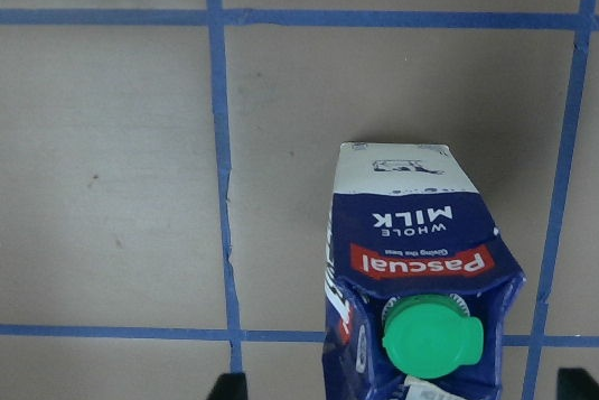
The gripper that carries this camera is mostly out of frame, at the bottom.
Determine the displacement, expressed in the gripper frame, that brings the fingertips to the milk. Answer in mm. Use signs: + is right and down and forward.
(7, -11, 26)
